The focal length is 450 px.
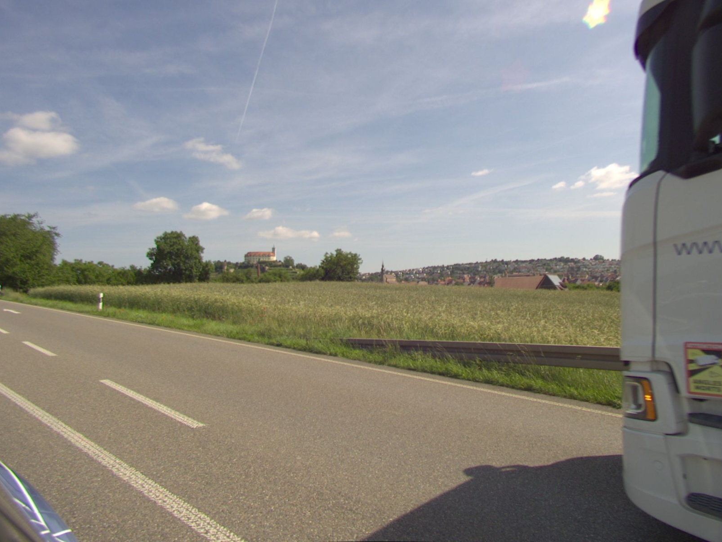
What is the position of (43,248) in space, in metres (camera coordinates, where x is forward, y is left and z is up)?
(63.88, 43.40, 3.02)

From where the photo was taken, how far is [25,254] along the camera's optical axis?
61421mm

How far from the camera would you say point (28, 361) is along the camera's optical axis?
8.76 metres

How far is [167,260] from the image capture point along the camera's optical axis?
68508 millimetres

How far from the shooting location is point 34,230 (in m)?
73.9

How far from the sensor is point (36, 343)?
446 inches

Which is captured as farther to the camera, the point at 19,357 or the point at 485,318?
the point at 485,318

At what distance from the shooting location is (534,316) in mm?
15564

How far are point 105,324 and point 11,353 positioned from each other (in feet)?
25.6

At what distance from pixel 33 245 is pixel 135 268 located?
12.6 m

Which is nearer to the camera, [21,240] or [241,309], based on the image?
[241,309]

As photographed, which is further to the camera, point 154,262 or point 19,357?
point 154,262

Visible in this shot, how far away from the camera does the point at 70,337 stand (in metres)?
12.8

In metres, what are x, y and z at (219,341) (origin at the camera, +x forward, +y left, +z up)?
(11.85, 3.62, -1.78)

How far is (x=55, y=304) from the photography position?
3242cm

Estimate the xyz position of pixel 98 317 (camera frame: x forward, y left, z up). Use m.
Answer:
(21.37, 12.04, -2.07)

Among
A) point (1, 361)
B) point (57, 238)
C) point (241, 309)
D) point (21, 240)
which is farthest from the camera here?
point (57, 238)

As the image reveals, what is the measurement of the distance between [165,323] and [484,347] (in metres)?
12.4

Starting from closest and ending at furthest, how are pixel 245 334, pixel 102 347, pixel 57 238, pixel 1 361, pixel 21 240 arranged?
pixel 1 361 < pixel 102 347 < pixel 245 334 < pixel 21 240 < pixel 57 238

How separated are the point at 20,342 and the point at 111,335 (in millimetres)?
2170

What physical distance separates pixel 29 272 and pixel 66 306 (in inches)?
1531

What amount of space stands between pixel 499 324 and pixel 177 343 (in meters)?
8.99

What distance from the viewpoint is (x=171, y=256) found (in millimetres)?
68787
